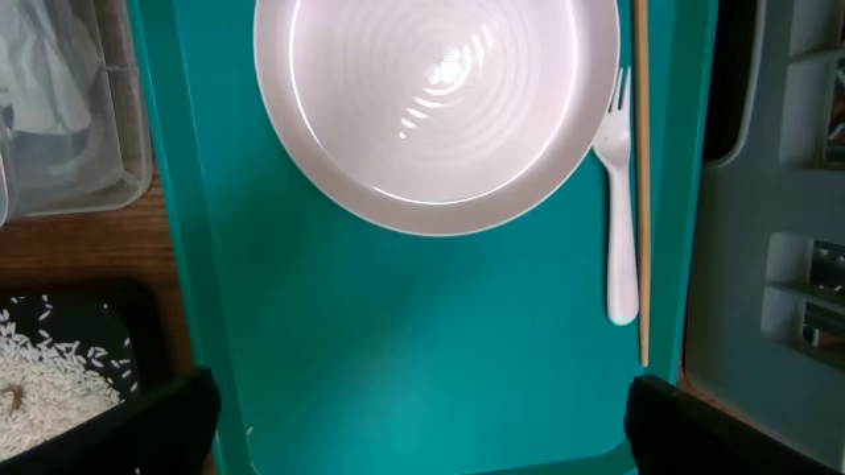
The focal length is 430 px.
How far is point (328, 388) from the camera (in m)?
0.276
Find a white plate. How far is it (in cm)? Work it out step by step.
Position in the image: (436, 96)
Opposite edges: (270, 117), (601, 117)
Span in the image = 601 - 270 = 331 px
Actual span: about 17.6 cm
Distance from the camera = focal length * actual span / span in the image = 430 * 17.6 / 331 = 22.9 cm
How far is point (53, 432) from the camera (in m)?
0.257
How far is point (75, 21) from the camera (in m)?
0.196
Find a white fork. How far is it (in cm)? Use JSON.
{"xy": [611, 144], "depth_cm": 25.1}
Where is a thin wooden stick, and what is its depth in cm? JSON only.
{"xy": [641, 106], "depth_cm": 25.0}
